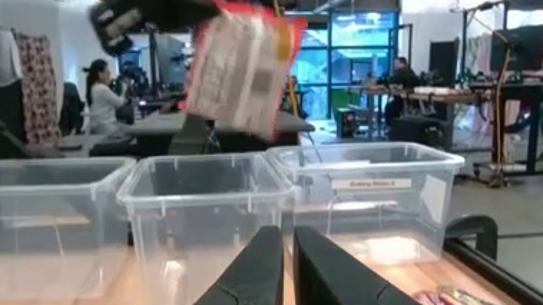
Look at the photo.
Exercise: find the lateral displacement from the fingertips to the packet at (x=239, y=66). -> 1.9 cm left to line up with the packet at (x=239, y=66).
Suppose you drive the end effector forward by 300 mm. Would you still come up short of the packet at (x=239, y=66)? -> Yep
